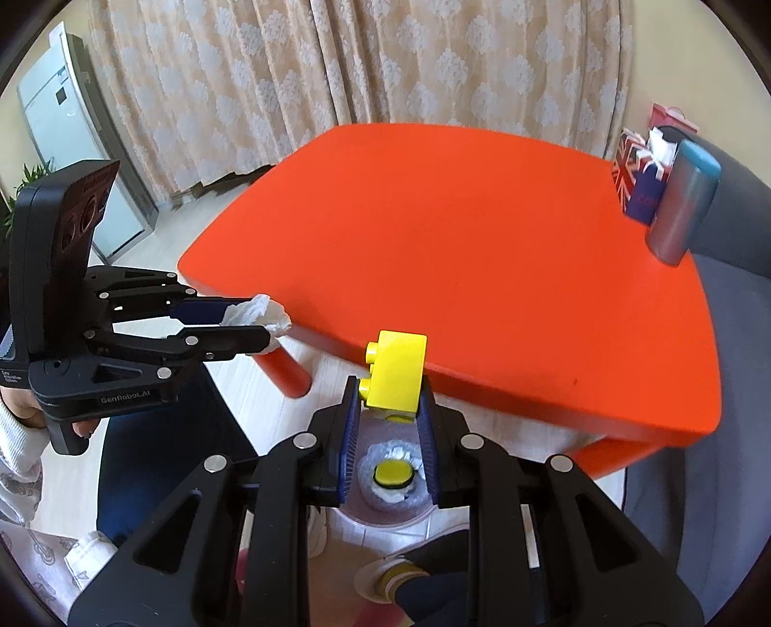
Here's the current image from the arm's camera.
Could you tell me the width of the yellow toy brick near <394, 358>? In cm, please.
2.0 cm
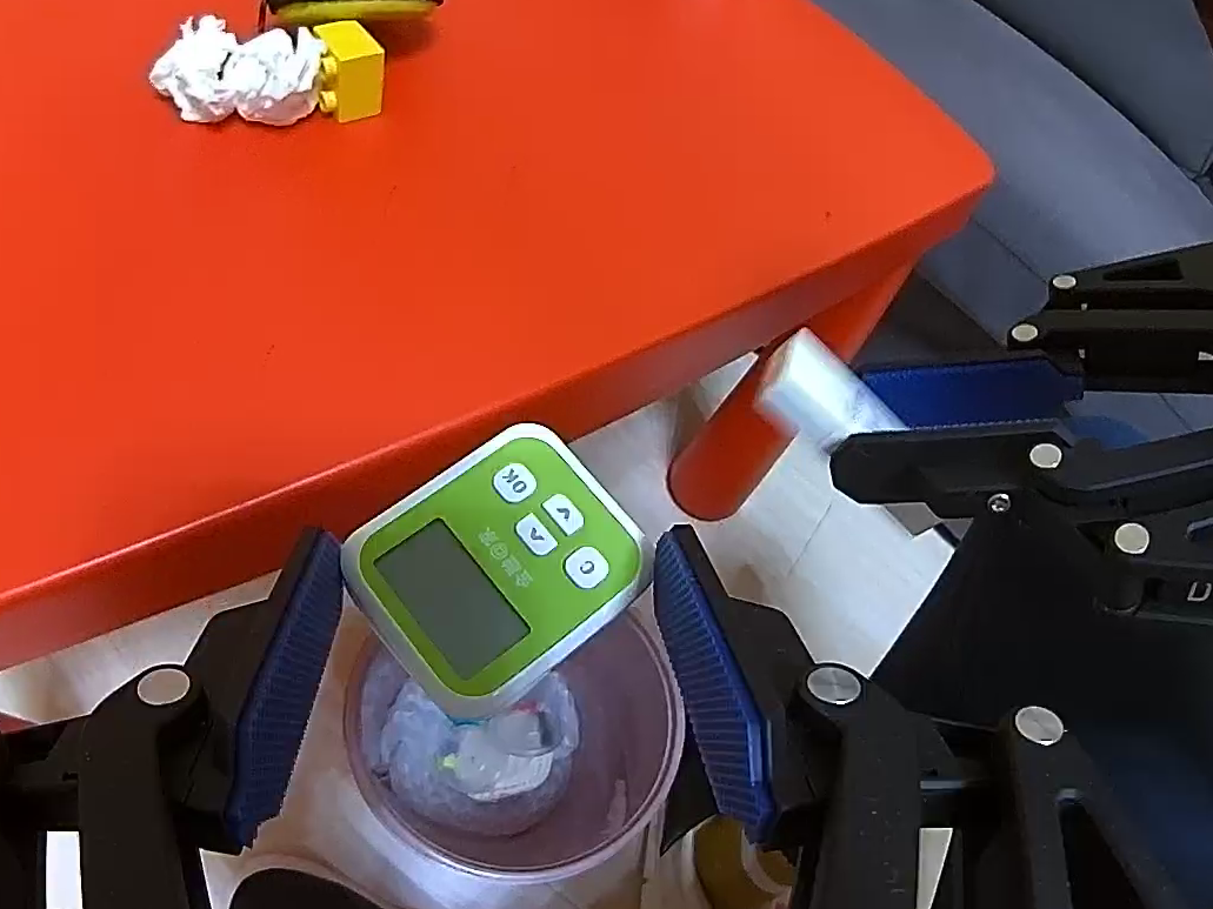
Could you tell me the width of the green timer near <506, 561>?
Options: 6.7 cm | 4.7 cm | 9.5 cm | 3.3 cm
4.7 cm
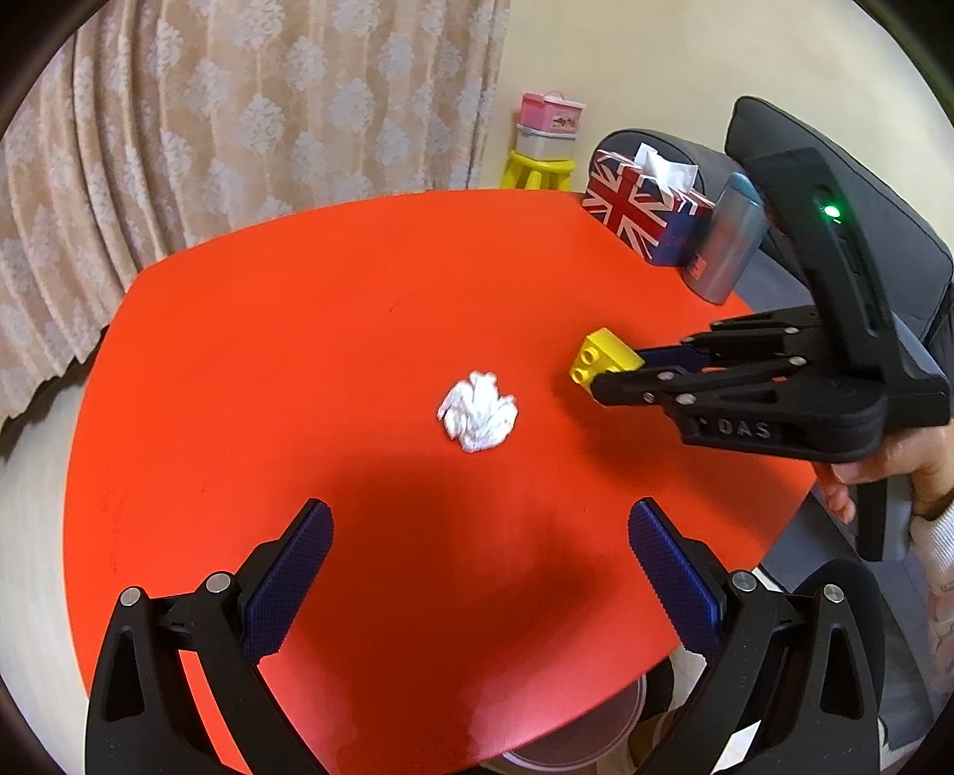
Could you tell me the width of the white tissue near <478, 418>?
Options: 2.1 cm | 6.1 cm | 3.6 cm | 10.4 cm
3.6 cm
